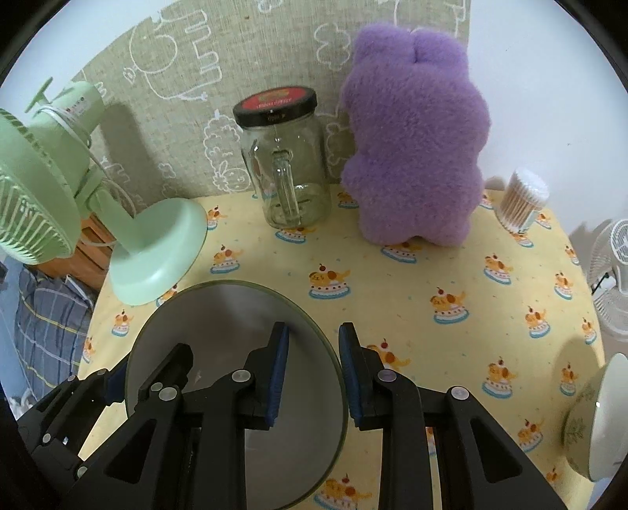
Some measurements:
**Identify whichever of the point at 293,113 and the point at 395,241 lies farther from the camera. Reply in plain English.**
That would be the point at 395,241.

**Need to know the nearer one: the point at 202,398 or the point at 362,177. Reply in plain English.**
It's the point at 202,398.

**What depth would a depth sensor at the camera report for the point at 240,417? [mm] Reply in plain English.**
Roughly 63 millimetres.

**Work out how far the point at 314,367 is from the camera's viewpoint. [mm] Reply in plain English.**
About 112 millimetres from the camera.

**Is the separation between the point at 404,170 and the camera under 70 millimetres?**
no

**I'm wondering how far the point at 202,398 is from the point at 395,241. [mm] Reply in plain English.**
Around 211 millimetres.

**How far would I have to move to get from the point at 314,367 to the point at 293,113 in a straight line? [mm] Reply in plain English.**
Looks like 172 millimetres.

